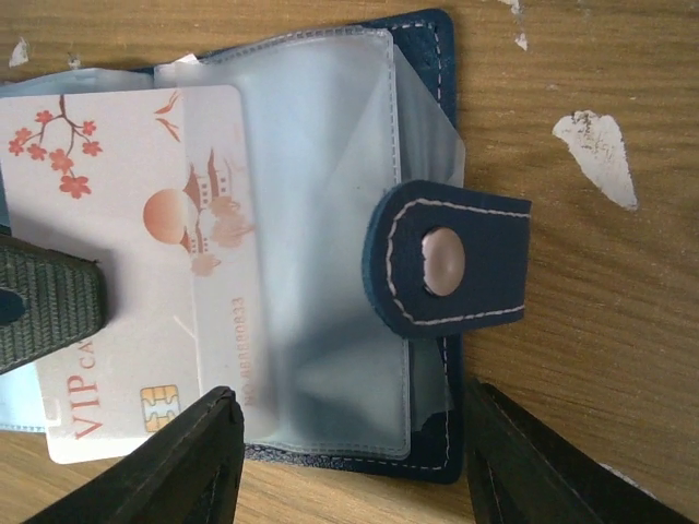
What width must the gripper clear to close on the clasp strap at column 481, row 235 in millimetres?
24mm
Distance of the white credit card at column 132, row 251 from the lens in millimetres?
100mm
Distance of the clasp strap at column 481, row 235 from the lens in millimetres?
72mm
